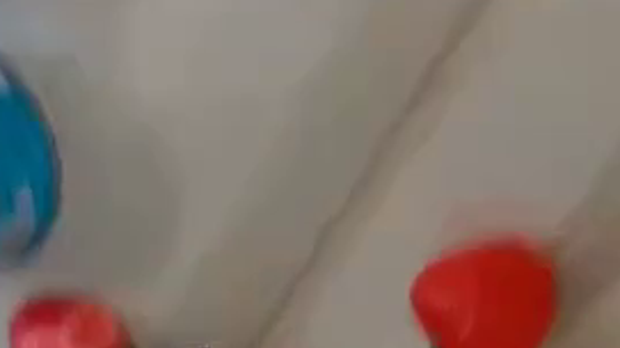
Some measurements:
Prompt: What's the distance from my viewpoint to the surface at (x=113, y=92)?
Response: 257 millimetres

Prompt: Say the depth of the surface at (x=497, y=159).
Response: 213 millimetres

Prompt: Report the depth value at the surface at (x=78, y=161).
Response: 268 millimetres

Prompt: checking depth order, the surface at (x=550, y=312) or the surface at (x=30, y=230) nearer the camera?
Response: the surface at (x=550, y=312)

